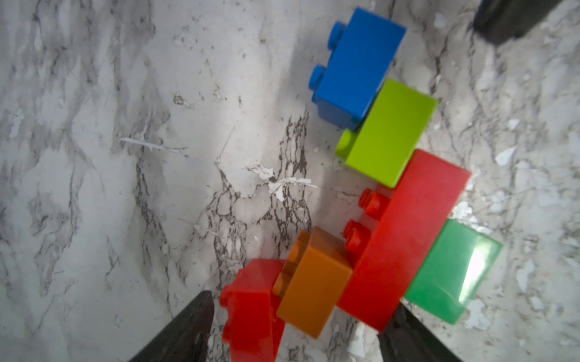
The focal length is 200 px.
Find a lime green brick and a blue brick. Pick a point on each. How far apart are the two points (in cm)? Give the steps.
Lime green brick: at (377, 150), depth ≈ 7.2 cm
Blue brick: at (341, 88), depth ≈ 7.4 cm
Gap across the image ≈ 2.5 cm
Depth gap = 7.4 - 7.2 = 0.2 cm
Straight-line distance = sqrt(gap across the image^2 + depth gap^2) = sqrt(2.5^2 + 0.2^2) = 2.5 cm
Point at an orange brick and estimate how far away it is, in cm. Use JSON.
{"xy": [317, 270], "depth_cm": 7.8}
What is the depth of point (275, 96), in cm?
11.1
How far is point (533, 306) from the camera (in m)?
0.099
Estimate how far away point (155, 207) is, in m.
0.128
